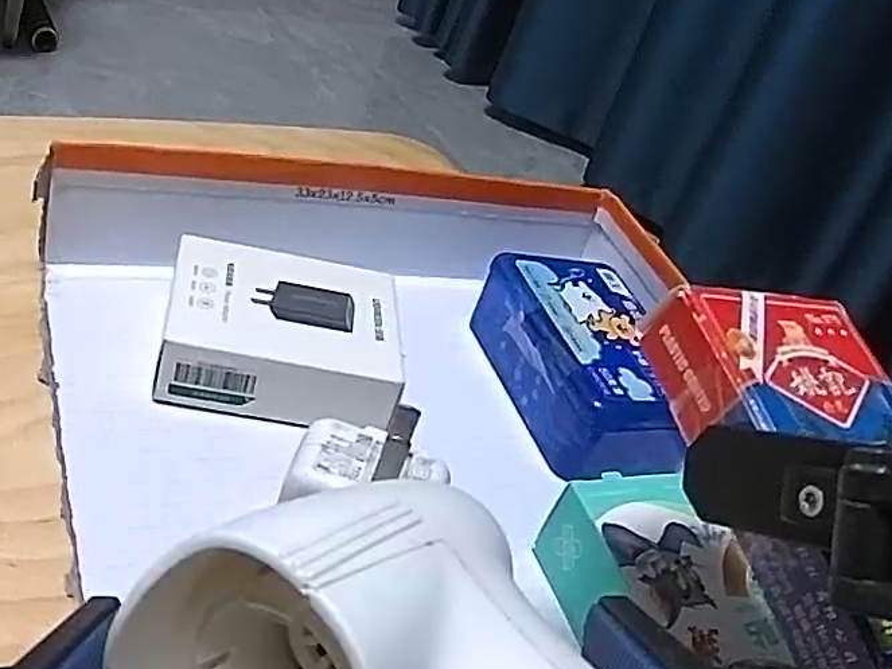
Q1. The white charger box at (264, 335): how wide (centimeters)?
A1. 7

